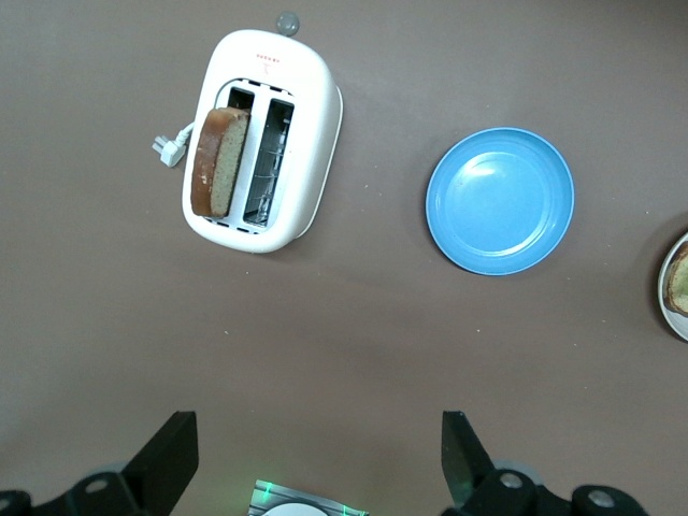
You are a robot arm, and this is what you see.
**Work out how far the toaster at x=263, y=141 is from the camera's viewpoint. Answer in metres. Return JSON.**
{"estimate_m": 0.429}

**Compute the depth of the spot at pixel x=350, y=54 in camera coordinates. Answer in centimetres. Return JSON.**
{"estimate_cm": 54.9}

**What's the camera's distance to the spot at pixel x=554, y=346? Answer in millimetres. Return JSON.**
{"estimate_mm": 620}

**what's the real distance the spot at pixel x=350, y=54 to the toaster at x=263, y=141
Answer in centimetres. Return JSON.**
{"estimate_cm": 21.3}

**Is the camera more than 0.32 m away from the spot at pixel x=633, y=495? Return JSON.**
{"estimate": true}

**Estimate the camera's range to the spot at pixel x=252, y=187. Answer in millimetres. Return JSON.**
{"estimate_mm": 436}

